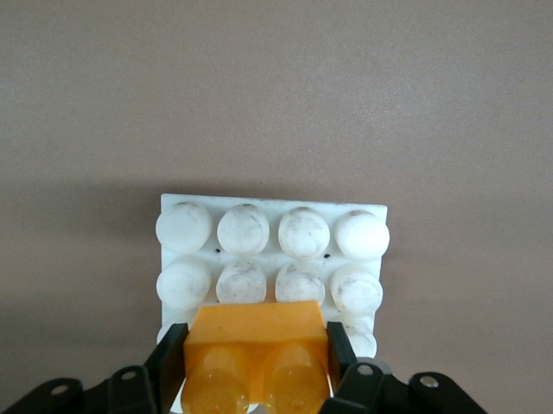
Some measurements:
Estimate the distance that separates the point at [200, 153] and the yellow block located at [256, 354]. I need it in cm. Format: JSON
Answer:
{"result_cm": 11.9}
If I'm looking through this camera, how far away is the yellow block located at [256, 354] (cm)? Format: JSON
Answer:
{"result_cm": 13.3}
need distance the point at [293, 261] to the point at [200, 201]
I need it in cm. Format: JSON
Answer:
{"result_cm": 5.9}
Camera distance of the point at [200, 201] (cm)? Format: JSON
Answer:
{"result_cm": 17.3}
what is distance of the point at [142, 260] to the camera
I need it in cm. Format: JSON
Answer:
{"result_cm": 21.0}
